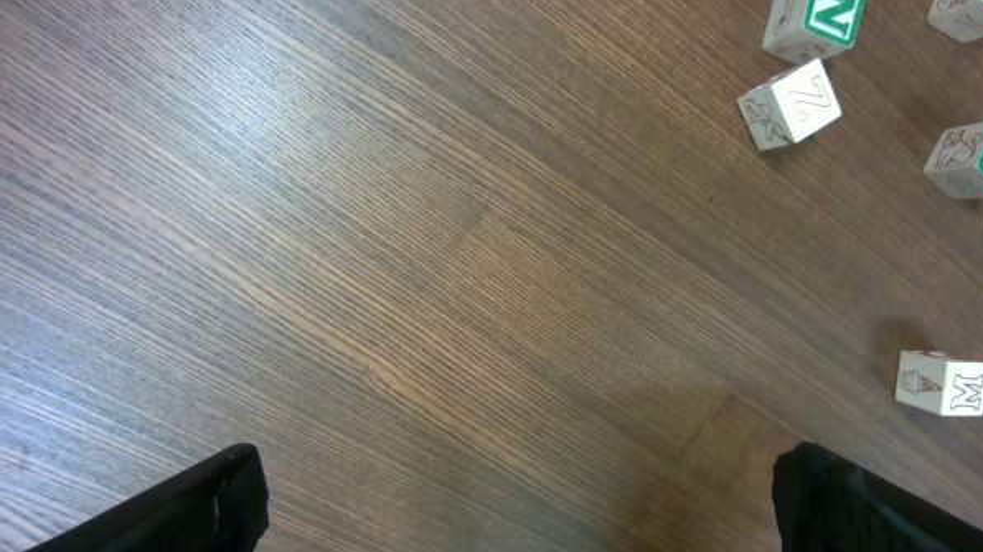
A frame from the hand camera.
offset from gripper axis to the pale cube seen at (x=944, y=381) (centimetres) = right 22.3 / down 10.0
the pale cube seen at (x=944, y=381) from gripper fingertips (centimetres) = 29.3
